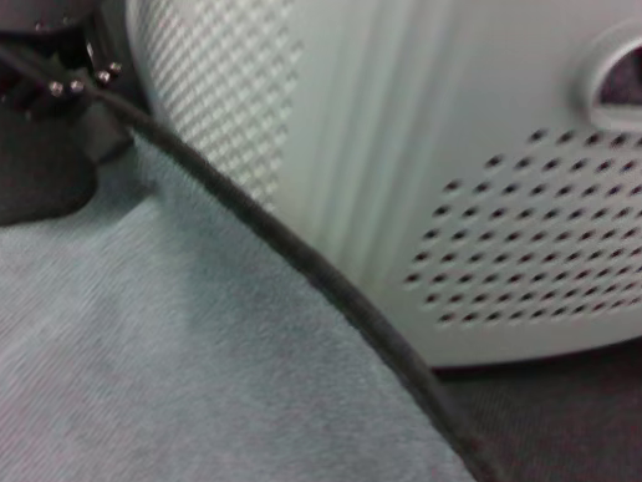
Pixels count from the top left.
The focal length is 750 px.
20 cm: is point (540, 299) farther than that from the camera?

yes

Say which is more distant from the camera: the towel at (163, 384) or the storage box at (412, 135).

The towel, I'd say.

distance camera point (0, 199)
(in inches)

Close to 13.1 in.

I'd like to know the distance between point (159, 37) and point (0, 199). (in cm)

My estimate is 10.8 cm.

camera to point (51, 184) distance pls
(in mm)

About 349 mm from the camera.

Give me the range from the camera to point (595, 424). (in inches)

Looks like 11.9 in.

